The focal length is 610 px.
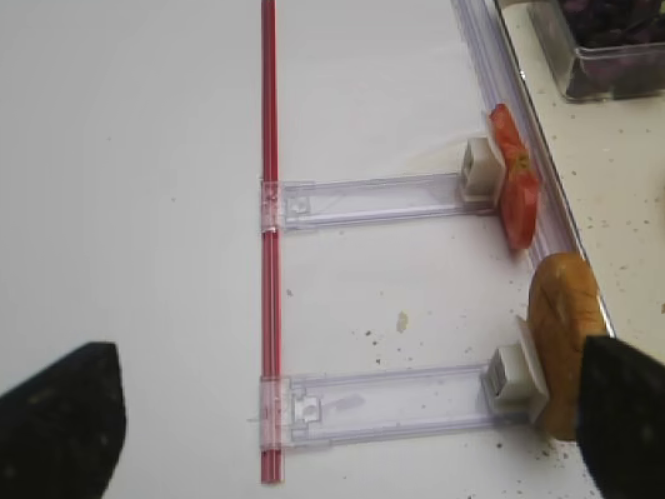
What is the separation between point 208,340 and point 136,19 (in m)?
0.31

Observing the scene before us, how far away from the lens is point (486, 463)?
31.4cm

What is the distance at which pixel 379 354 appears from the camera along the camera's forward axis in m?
0.35

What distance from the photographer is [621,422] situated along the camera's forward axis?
0.337 ft

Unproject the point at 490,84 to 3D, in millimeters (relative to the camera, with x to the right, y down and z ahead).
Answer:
(120, -125, 461)

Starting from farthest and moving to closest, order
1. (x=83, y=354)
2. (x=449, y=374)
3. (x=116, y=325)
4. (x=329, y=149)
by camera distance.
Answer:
(x=329, y=149) > (x=116, y=325) > (x=449, y=374) > (x=83, y=354)

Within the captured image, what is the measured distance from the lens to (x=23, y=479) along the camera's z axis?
0.09 m

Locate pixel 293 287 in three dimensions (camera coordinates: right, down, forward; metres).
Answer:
(-0.024, 0.023, 0.376)

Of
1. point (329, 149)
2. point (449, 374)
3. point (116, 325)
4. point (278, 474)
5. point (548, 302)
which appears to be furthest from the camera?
point (329, 149)

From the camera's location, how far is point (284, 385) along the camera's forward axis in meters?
0.34

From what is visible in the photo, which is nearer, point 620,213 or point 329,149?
point 620,213

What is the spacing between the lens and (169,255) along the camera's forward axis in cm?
39.3

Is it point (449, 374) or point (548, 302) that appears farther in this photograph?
point (449, 374)

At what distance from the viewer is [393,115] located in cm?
45.0

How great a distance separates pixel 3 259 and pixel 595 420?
0.39 m

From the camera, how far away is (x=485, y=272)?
374 mm

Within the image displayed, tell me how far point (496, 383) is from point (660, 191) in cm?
18.7

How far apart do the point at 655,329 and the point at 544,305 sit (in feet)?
0.33

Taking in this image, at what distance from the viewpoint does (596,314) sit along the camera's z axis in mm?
258

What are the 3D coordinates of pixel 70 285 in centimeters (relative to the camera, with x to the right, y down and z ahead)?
(-16.1, 2.2, 38.5)

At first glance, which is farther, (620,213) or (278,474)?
(620,213)

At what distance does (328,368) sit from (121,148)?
0.23 meters

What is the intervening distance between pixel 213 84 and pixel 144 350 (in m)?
0.22
